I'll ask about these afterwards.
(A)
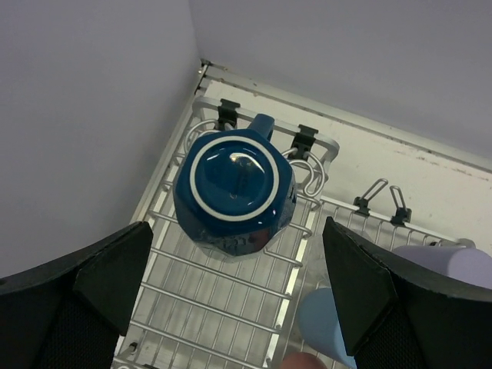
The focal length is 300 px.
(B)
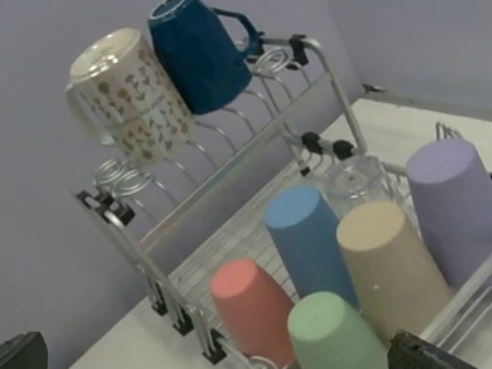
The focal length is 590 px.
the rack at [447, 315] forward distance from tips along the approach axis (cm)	19.8
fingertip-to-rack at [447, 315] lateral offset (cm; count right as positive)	+19.4
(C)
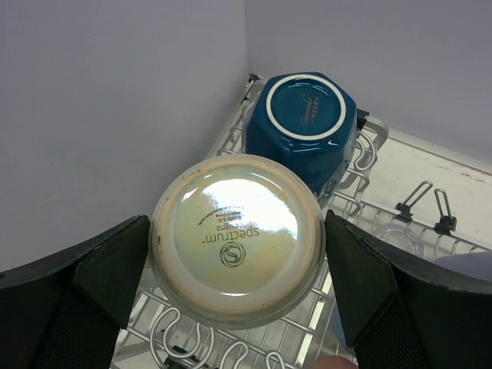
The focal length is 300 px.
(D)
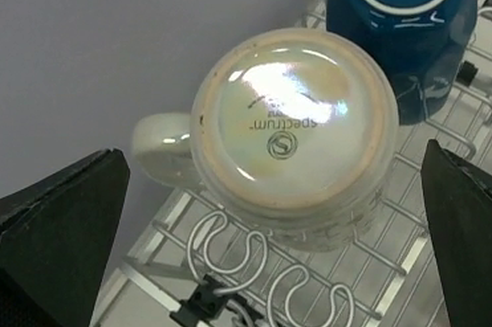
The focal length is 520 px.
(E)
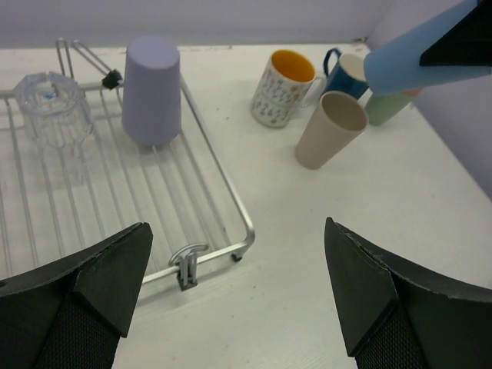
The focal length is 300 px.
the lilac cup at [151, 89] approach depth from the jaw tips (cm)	24.5
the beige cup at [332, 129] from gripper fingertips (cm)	36.3
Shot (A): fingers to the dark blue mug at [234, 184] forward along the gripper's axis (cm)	2.6
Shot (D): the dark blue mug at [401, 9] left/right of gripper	right
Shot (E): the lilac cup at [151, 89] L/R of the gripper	left
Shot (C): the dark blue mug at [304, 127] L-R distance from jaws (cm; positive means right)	+3.9
